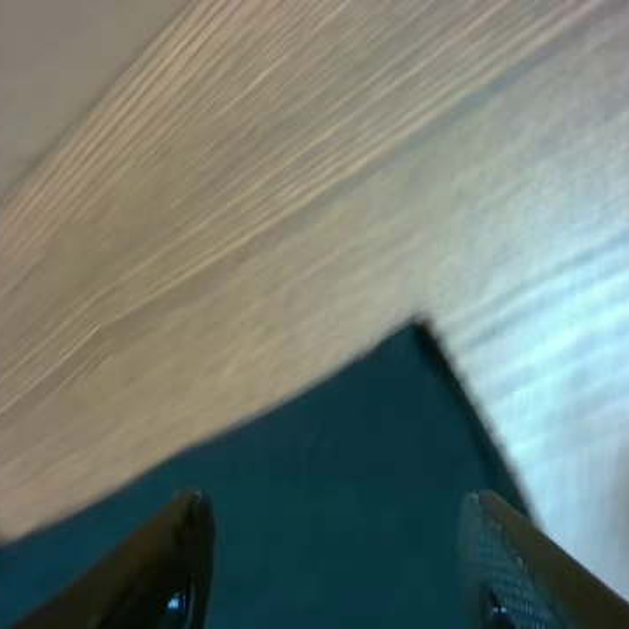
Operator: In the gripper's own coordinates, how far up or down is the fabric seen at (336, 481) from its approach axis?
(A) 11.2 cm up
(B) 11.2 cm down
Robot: (B) 11.2 cm down
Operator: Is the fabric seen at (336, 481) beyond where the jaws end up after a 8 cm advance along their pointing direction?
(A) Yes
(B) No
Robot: (A) Yes
